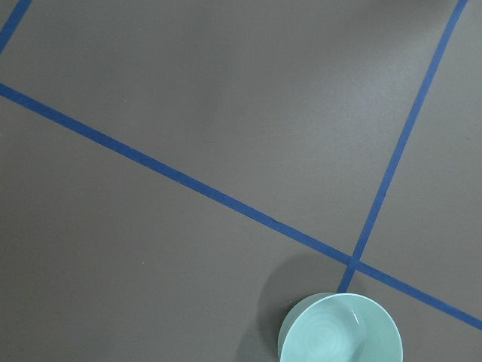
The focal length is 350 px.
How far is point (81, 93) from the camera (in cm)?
32.7
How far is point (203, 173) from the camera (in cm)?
34.4
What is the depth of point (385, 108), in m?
0.38
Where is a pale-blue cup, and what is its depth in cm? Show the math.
Pixel: (332, 327)
Opposite edges: (281, 327), (396, 327)
Size in pixels = 396 - 281 = 115 px
Physical size ≈ 10.6 cm
Depth = focal length * physical size / size in pixels = 350 * 10.6 / 115 = 32.3 cm
